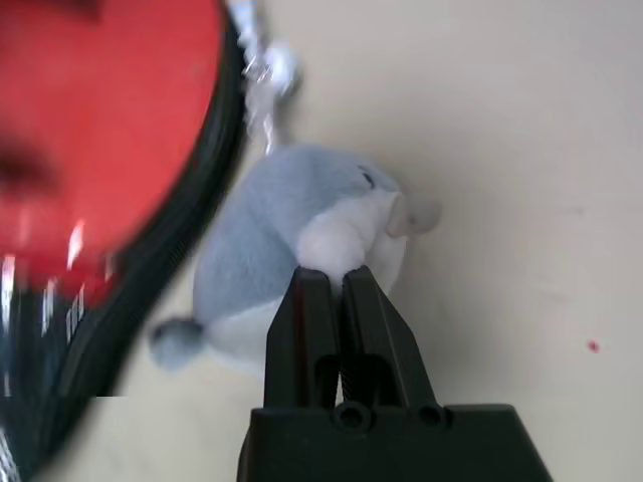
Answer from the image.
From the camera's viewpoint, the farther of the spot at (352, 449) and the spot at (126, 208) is the spot at (126, 208).
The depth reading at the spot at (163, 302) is 20.6 centimeters.
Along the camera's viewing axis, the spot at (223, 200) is 20.7 centimeters out.
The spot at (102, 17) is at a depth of 19.6 centimeters.
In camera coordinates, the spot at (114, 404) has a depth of 20.4 centimeters.
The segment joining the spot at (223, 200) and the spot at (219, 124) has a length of 3.9 centimeters.
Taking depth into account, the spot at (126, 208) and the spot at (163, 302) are 5.2 centimeters apart.
